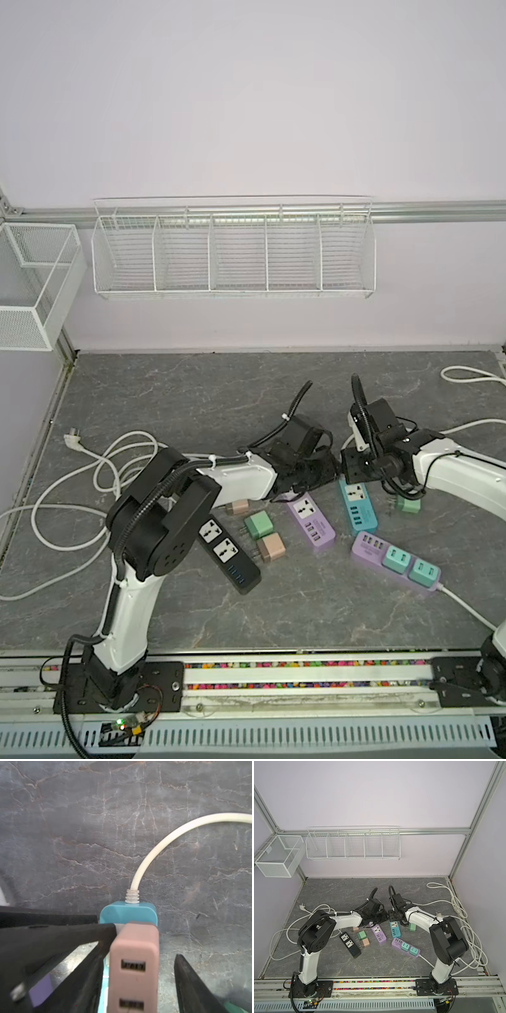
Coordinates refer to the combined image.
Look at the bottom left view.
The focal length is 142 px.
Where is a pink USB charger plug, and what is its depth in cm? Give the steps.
Position in the image: (134, 957)
Endpoints: (109, 966), (158, 968)
Size in pixels = √((158 - 109)² + (968 - 966)²) = 49 px
Actual size ≈ 2.5 cm
Distance = focal length × actual size / size in pixels = 142 × 2.5 / 49 = 7.2 cm
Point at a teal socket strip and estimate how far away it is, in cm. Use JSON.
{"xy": [129, 915], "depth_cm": 11.7}
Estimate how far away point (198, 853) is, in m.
0.145
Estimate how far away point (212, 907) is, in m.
0.141
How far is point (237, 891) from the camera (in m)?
0.140
